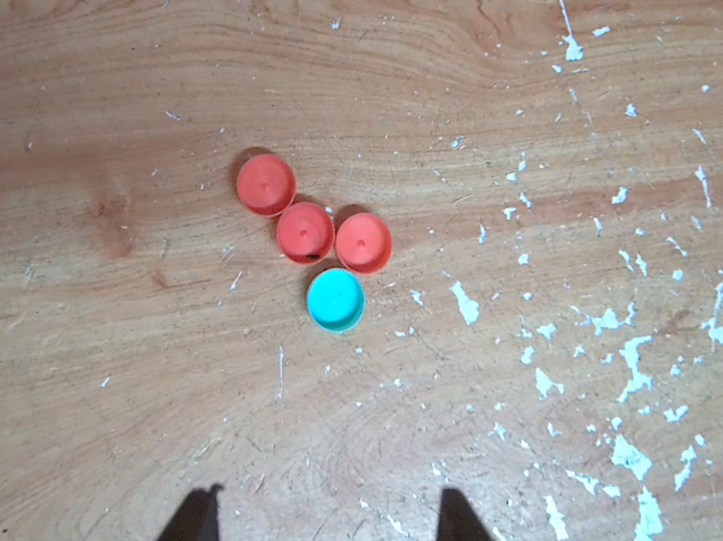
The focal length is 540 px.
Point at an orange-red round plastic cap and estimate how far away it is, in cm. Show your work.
Position in the image: (267, 183)
Opposite edges: (245, 163), (288, 206)
Apparent span = sqrt((288 - 245)^2 + (206 - 163)^2) = 61 px
True span ≈ 2.7 cm
Distance from the camera = focal length * true span / apparent span = 540 * 2.7 / 61 = 23.9 cm
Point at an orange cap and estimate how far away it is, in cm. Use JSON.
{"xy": [363, 243], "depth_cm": 25.2}
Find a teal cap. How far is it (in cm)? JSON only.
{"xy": [337, 297], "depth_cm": 24.6}
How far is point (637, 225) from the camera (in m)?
0.284
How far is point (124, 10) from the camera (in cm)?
24.8
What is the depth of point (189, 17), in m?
0.253
